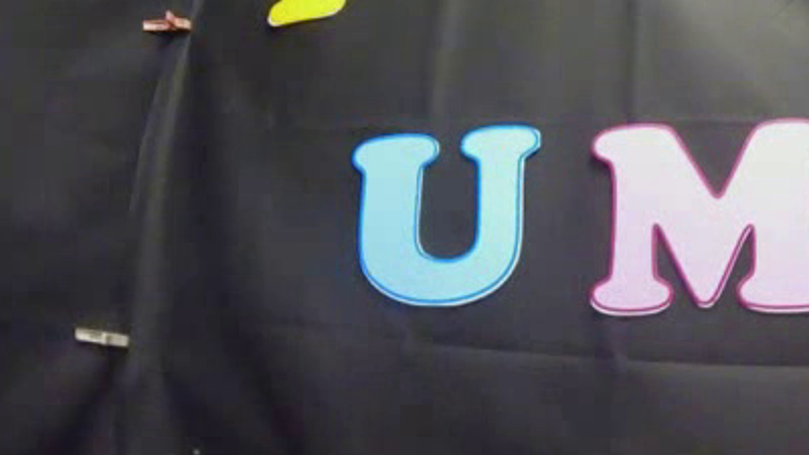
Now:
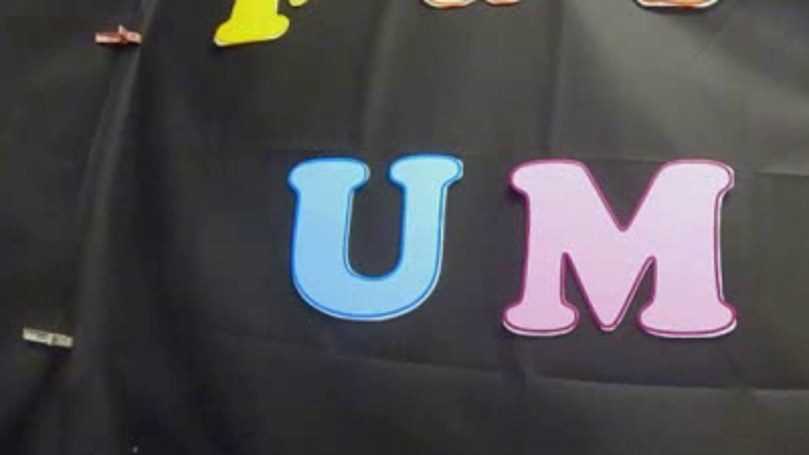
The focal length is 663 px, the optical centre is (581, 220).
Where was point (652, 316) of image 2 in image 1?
[752, 290]
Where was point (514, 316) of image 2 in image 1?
[603, 295]
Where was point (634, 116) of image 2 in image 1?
[721, 76]
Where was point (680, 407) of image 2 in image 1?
[784, 388]
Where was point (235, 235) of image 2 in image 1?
[298, 221]
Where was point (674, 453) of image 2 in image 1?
[781, 440]
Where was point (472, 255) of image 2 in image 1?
[554, 231]
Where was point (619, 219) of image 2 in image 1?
[713, 186]
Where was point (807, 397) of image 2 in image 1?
out of view
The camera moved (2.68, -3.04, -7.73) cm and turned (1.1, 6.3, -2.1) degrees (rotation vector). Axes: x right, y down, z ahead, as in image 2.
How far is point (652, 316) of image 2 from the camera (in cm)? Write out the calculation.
Same point in image 1: (752, 290)
Lens distortion: too large to triangulate
Estimated depth ≈ 95.4 cm
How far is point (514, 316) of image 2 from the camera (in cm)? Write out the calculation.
Same point in image 1: (603, 295)
Lens distortion: too large to triangulate
Estimated depth ≈ 95.8 cm
